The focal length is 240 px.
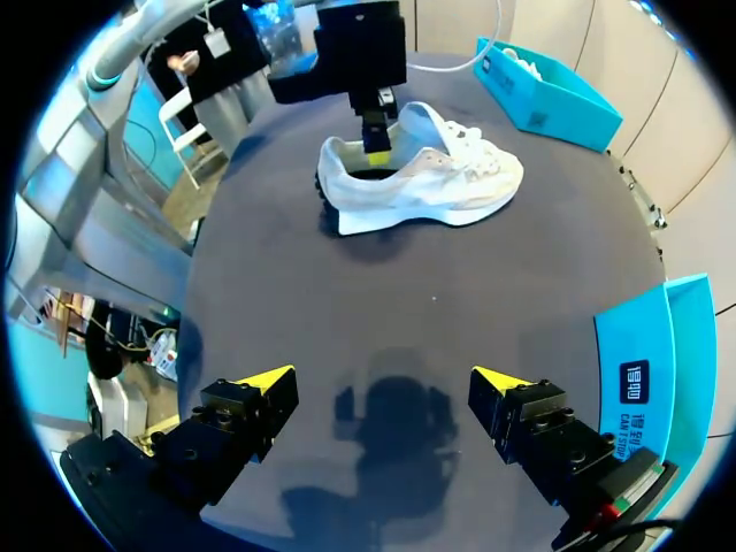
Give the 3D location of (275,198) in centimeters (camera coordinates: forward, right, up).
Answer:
(35.6, -18.0, 14.0)

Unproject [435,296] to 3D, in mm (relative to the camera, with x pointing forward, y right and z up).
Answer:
(284, 61, -15)

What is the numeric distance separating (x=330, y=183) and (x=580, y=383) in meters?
0.408

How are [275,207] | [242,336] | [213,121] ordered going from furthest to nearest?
[213,121], [275,207], [242,336]

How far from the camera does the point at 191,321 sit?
0.292 meters

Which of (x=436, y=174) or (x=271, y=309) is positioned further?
(x=271, y=309)

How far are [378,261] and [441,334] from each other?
0.384 ft

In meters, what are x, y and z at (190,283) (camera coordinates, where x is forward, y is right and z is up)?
(0.314, -0.328, -0.001)

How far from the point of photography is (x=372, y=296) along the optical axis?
0.949 feet

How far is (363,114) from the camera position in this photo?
0.153 metres

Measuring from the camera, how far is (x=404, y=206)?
276 mm

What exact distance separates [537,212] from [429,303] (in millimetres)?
236

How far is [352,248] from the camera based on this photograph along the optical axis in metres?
0.312

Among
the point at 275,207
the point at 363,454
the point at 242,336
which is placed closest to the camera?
the point at 363,454

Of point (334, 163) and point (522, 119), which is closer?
point (334, 163)

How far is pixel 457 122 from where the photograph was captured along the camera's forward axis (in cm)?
40.0

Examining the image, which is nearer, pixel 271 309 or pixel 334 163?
pixel 334 163

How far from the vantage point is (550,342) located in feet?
0.828

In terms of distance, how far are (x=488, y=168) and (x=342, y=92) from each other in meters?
0.199

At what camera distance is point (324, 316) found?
0.284 meters

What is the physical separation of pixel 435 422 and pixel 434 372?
6.0 centimetres

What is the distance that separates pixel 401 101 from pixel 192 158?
257.5 centimetres

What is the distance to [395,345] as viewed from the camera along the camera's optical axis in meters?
0.268
